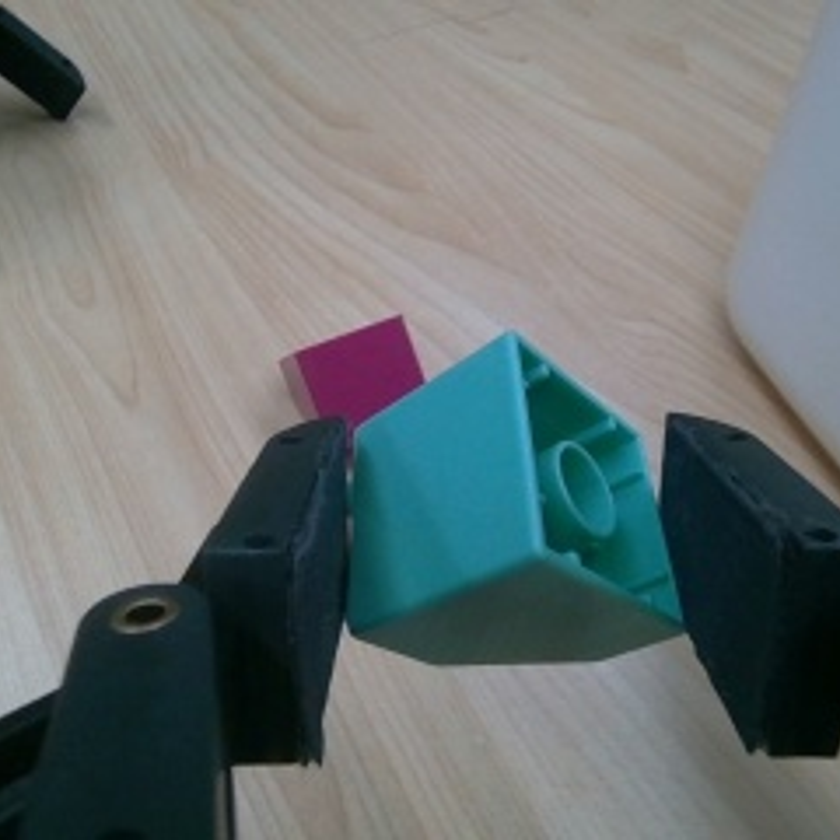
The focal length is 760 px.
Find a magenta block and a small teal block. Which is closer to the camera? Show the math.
Magenta block: pixel (355, 372), depth ≈ 20.1 cm
Small teal block: pixel (509, 544), depth ≈ 6.9 cm
Depths: 6.9 < 20.1
Answer: small teal block
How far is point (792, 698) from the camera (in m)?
0.071
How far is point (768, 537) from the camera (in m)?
0.070
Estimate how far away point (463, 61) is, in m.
0.357
